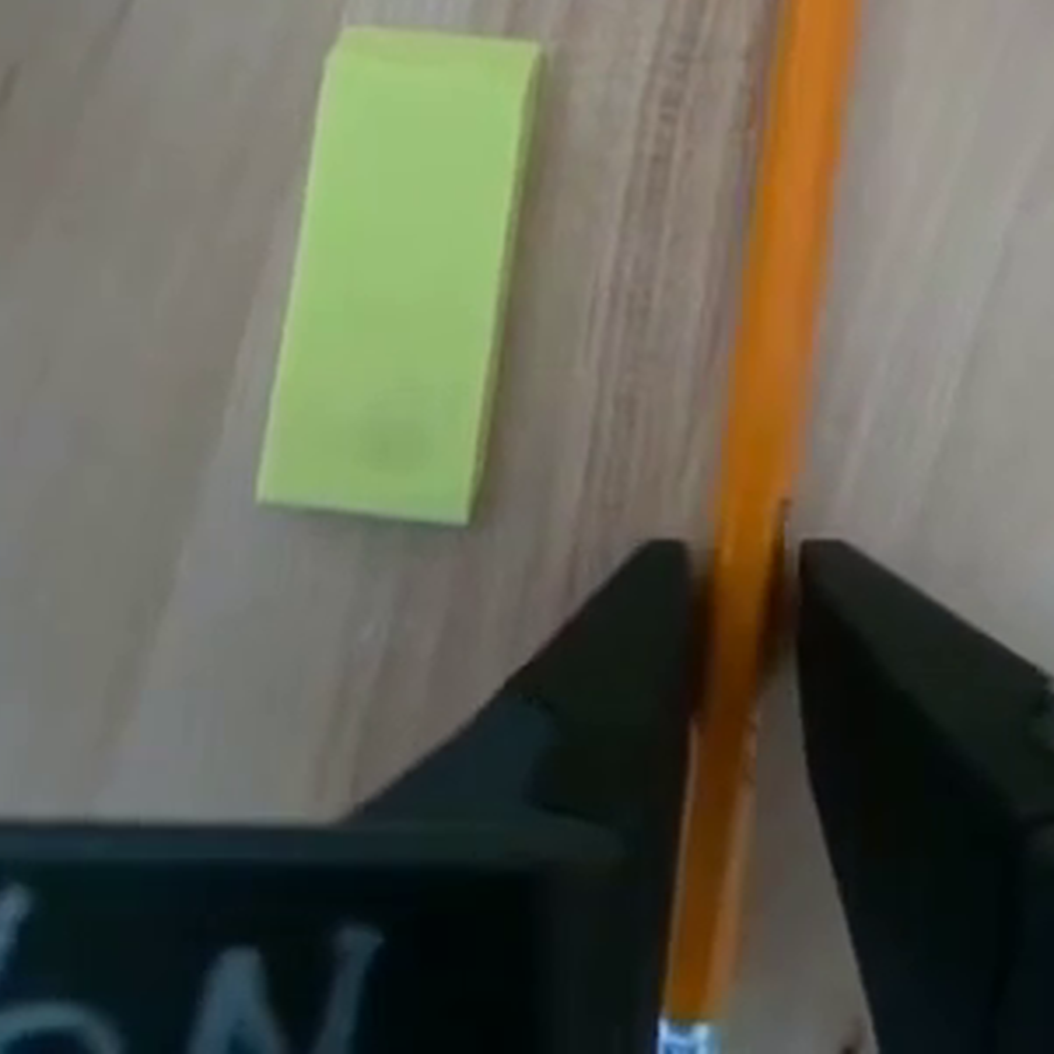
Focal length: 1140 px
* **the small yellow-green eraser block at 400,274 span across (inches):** 0.8
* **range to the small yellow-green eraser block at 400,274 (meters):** 0.100
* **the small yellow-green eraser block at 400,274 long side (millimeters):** 44
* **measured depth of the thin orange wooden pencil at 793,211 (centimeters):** 10.1
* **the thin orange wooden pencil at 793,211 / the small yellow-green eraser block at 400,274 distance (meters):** 0.035
